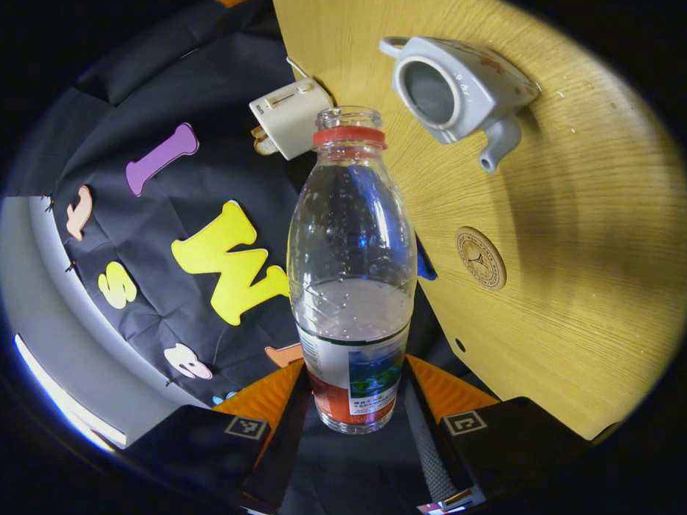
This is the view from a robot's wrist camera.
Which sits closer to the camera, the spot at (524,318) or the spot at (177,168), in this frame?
spot at (524,318)
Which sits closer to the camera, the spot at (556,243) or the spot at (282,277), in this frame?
spot at (556,243)
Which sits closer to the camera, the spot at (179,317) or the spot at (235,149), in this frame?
spot at (235,149)
